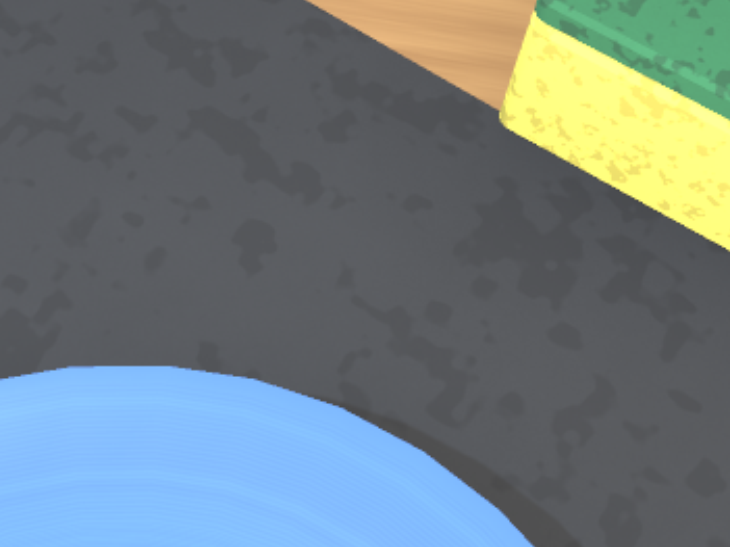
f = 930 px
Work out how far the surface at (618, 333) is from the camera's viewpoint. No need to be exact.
18 cm
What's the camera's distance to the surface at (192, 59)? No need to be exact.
20 cm
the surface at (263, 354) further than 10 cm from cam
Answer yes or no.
yes
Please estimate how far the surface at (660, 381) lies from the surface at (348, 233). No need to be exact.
7 cm
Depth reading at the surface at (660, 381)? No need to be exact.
17 cm
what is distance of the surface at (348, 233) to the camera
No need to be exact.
18 cm
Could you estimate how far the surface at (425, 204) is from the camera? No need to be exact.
18 cm
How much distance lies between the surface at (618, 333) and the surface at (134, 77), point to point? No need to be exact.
11 cm
